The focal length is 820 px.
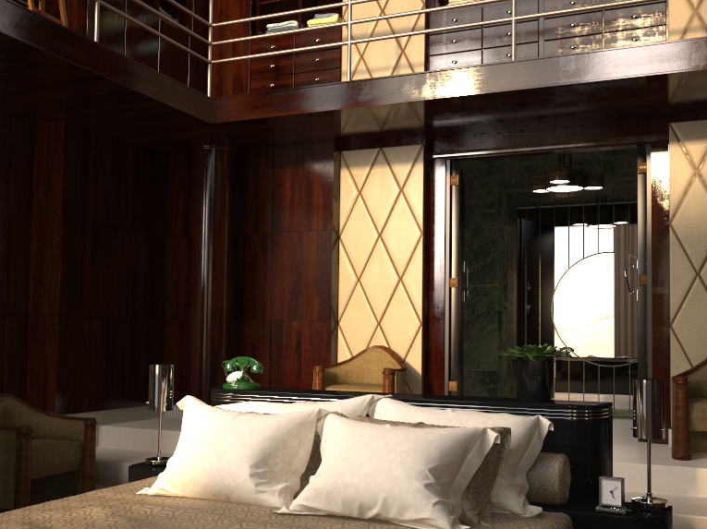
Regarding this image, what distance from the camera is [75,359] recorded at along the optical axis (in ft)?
16.8

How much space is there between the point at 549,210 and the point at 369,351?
97.4 inches

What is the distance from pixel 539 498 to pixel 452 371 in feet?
9.26

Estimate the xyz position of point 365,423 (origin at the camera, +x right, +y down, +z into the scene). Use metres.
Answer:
(0.03, 0.45, 2.33)

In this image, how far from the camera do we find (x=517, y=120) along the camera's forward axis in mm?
4993

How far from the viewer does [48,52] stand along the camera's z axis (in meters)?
3.92

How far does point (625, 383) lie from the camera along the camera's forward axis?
21.5 ft

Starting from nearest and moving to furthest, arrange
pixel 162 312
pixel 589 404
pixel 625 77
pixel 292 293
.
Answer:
pixel 589 404 → pixel 625 77 → pixel 292 293 → pixel 162 312

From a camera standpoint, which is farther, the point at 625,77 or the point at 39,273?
the point at 39,273

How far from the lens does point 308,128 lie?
5266mm

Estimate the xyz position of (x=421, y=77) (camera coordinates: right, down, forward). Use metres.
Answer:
(0.38, -1.05, 4.62)

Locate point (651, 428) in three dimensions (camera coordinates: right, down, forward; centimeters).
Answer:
(90, 50, 247)

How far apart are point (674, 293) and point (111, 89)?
334 cm

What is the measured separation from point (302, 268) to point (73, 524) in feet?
11.6

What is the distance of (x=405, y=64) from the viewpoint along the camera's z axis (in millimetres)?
5476

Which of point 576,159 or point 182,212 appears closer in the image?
point 182,212

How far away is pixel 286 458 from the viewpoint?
239cm

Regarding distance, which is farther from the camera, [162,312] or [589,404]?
[162,312]

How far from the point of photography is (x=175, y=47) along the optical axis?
5875mm

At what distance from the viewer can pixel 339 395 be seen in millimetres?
3034

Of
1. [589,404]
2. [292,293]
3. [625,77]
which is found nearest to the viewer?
[589,404]

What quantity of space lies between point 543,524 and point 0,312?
3800 millimetres

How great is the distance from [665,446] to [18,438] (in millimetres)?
3610
